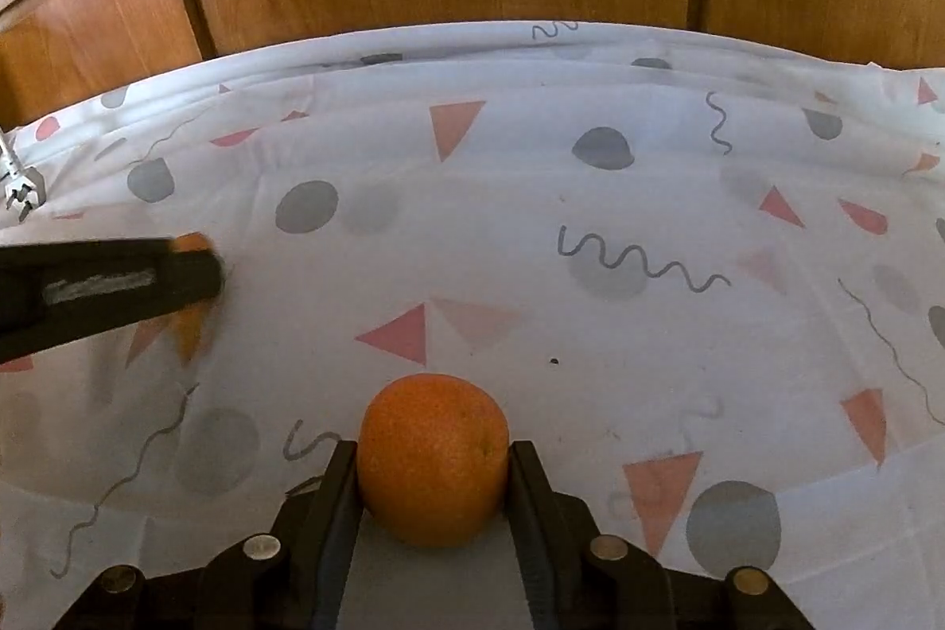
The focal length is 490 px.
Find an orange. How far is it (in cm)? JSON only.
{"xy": [433, 445], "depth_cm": 9.9}
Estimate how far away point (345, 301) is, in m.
0.173
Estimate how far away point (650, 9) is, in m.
0.286
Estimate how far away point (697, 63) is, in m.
0.275
